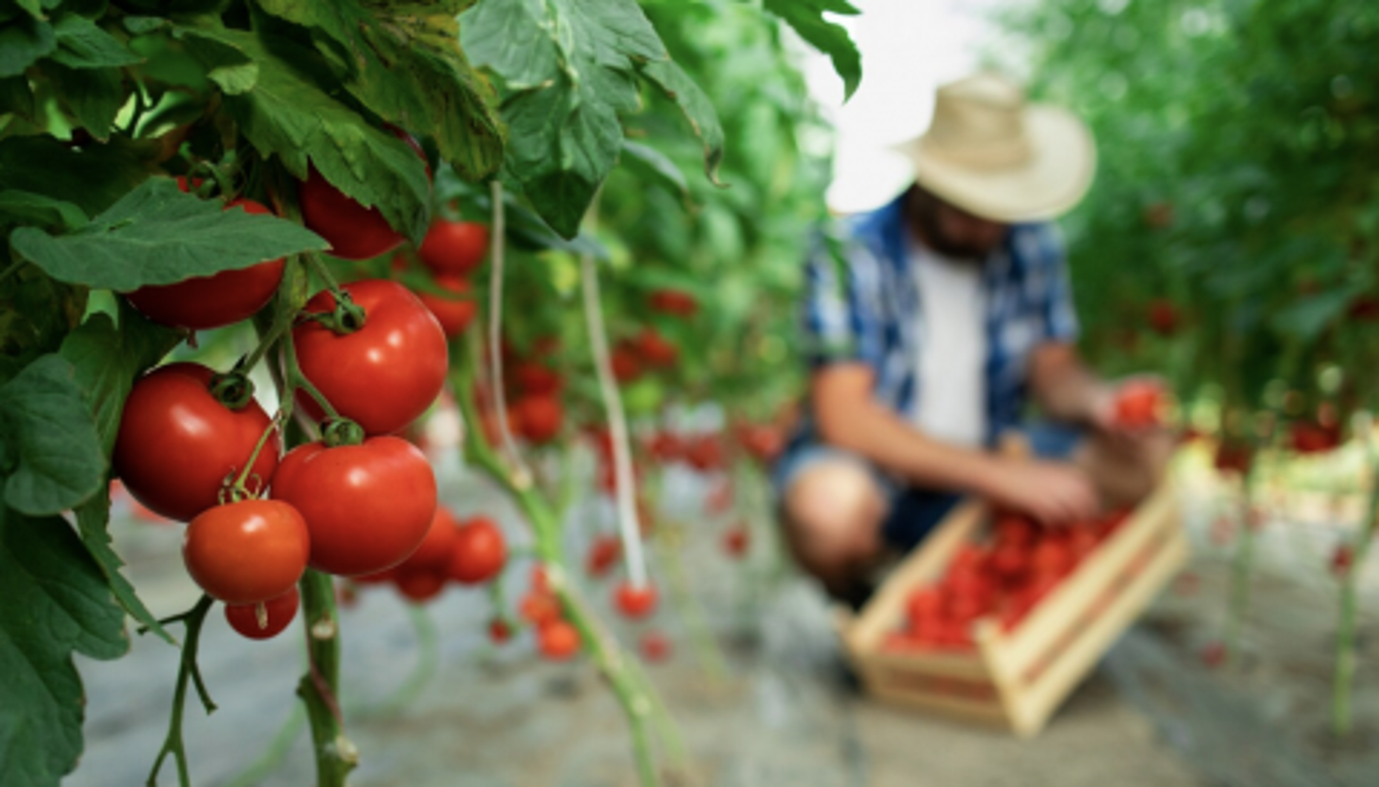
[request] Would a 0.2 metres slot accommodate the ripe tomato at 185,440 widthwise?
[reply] yes
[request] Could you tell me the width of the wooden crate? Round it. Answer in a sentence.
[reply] That'd be about 0.3 metres.
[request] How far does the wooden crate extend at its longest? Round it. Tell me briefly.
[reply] Maybe 0.5 metres.
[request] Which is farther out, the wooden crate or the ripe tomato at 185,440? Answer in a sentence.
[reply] That's the wooden crate.
